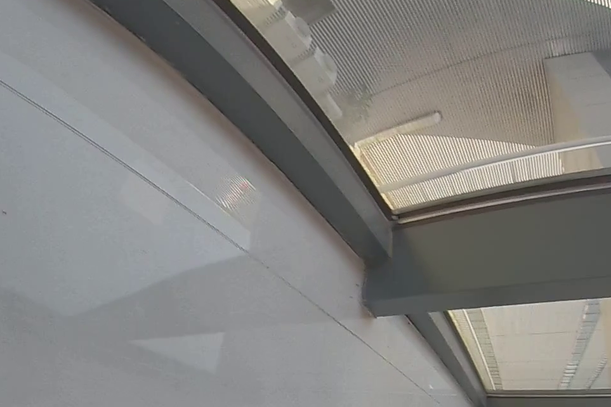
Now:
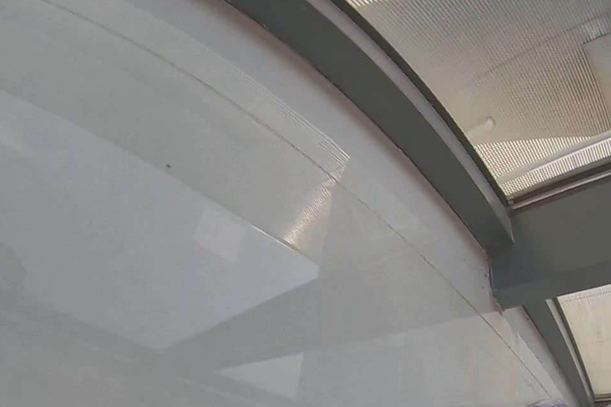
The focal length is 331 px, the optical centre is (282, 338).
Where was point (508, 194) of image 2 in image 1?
[395, 209]
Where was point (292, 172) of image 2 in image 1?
[137, 200]
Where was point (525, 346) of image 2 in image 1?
[401, 348]
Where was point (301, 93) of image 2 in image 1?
[170, 110]
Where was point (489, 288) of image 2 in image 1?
[359, 297]
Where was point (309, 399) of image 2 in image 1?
out of view
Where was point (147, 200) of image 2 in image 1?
out of view
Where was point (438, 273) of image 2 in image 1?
[295, 286]
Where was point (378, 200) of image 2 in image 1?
[235, 218]
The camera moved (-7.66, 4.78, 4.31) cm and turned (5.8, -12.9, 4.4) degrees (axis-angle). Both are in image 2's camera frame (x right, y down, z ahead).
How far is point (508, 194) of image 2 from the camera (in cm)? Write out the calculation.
Same point in image 1: (395, 209)
Lens distortion: too large to triangulate
Depth by eye: about 46.8 cm
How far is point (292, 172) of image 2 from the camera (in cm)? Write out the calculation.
Same point in image 1: (137, 200)
Lens distortion: too large to triangulate
Depth by eye: about 24.2 cm
